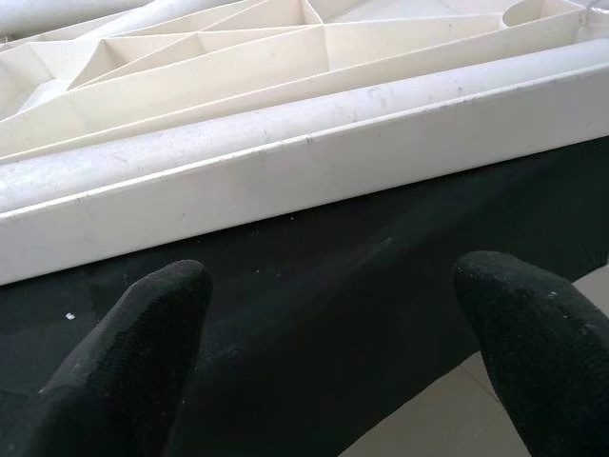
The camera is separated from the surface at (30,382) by 14.0 cm.
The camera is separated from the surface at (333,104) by 15.7 cm.
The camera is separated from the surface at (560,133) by 16.3 cm.
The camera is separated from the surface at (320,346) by 15.4 cm.
